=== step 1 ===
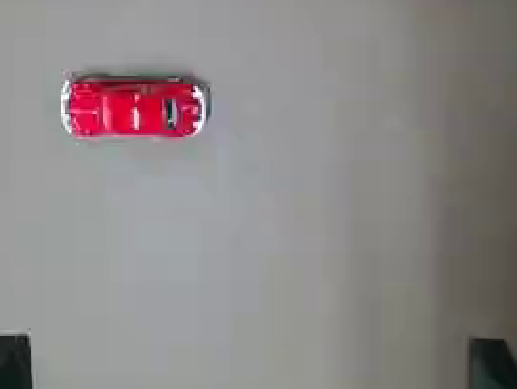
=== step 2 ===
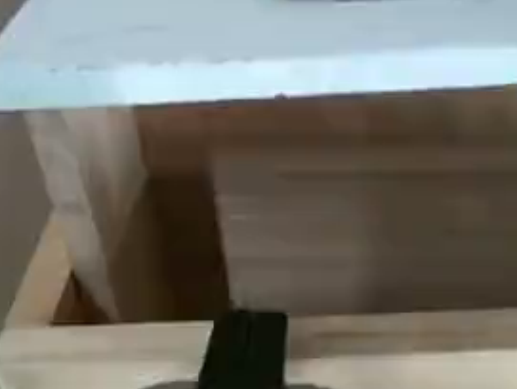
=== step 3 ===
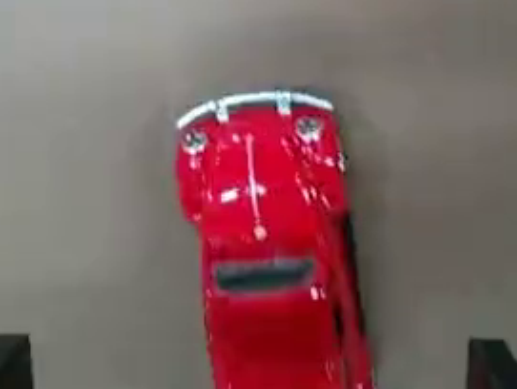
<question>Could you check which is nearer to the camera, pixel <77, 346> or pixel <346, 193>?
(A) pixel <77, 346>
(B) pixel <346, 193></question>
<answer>B</answer>
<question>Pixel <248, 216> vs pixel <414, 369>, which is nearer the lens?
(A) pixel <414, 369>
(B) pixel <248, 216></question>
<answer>B</answer>
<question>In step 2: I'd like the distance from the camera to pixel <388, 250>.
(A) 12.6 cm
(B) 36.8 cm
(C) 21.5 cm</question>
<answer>C</answer>
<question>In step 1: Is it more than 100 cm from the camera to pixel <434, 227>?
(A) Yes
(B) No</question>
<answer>B</answer>
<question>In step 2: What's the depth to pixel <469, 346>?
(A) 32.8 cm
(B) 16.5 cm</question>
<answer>B</answer>
